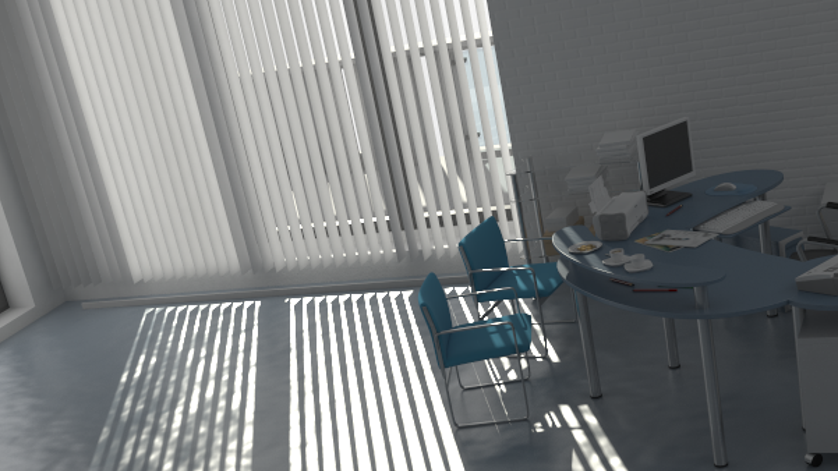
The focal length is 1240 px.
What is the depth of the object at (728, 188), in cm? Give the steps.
Endpoints: (705, 190), (757, 190)
Actual size: about 27.9 cm
Apparent size = 757 - 705 = 52 px
Depth = focal length * actual size / apparent size = 1240 * 27.9 / 52 = 665.3 cm
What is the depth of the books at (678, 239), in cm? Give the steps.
Endpoints: (638, 240), (713, 239)
Actual size: about 36.9 cm
Apparent size = sqrt((713 - 638)^2 + (240 - 239)^2) = 75 px
Depth = focal length * actual size / apparent size = 1240 * 36.9 / 75 = 610.1 cm
